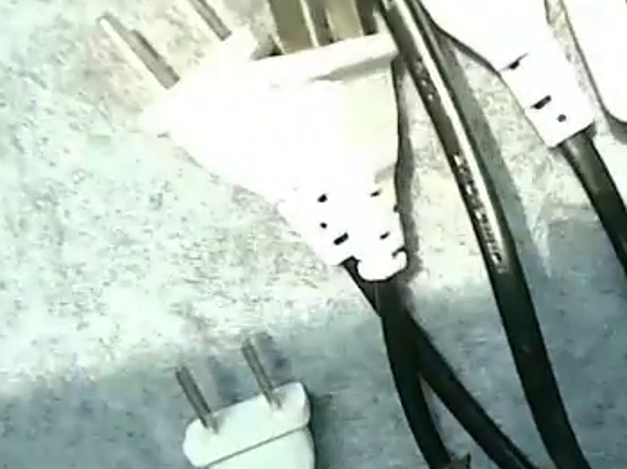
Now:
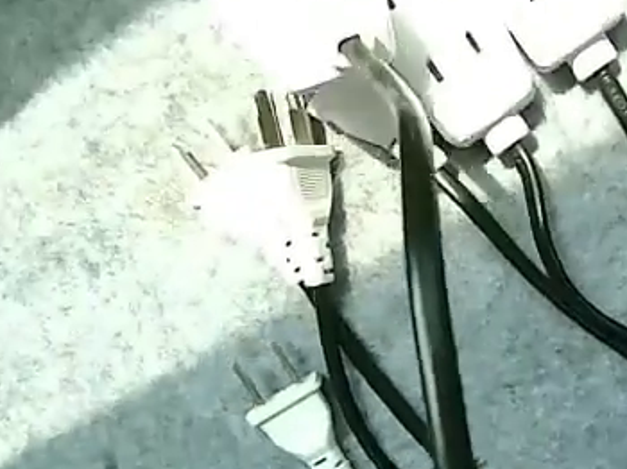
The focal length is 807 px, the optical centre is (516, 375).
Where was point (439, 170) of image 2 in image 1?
[574, 139]
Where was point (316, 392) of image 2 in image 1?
[299, 430]
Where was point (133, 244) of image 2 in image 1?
[21, 122]
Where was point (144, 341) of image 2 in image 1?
[25, 279]
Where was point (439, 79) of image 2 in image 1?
out of view
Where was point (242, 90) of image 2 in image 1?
out of view
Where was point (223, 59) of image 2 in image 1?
out of view
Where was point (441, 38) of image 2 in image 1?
out of view
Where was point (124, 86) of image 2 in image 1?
out of view
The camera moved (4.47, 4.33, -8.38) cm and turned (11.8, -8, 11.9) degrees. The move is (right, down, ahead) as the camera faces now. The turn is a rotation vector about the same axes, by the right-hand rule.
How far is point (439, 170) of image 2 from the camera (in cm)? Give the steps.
Same point in image 1: (574, 139)
Lens distortion: small
Corrected for the turn = (574, 139) rotated by (-11.8, 8, -11.9) degrees = (652, 290)
Parallax in x = 652 - 439 = 213 px
Pixels from centre = 652 - 516 = 136 px
Depth = (focal length · move right - pixels from centre · move ahead) / parallax = (807 · 4.47 - 136 · (-8.38)) / 213 = (3607.29 - (-1139.68)) / 213 = 4746.97 / 213 = 22.3 cm
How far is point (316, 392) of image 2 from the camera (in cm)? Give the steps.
Same point in image 1: (299, 430)
Lens distortion: small
Corrected for the turn = (299, 430) rotated by (-11.8, 8, -11.9) degrees = (443, 630)
Parallax in y = 630 - 392 = 238 px
Pixels from centre = 630 - 375 = 255 px
Depth = (focal length · move down - pixels from centre · move ahead) / parallax = (807 · 4.33 - 255 · (-8.38)) / 238 = (3494.31 - (-2136.9)) / 238 = 5631.21 / 238 = 23.7 cm
